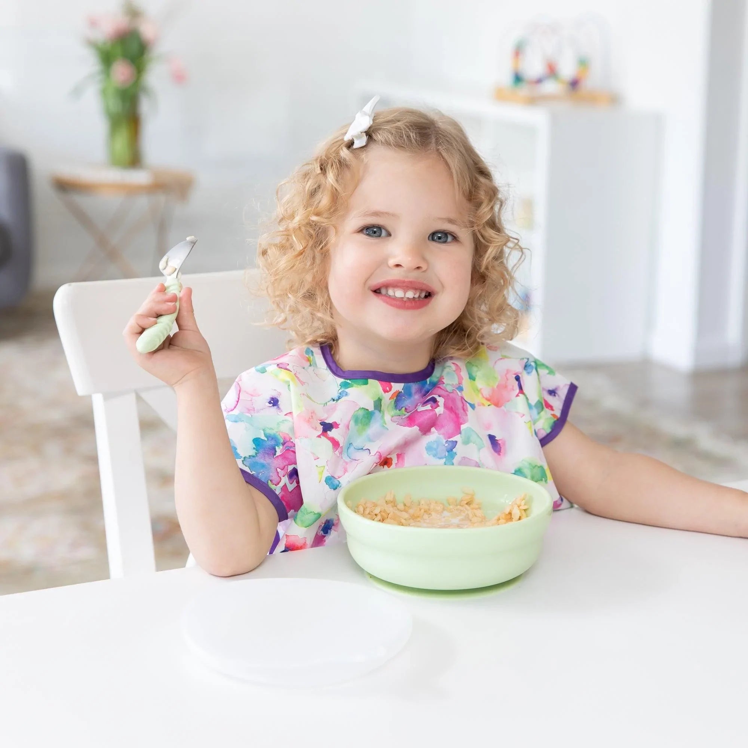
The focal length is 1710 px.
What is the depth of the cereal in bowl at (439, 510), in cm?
111.8
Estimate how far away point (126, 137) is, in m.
4.58
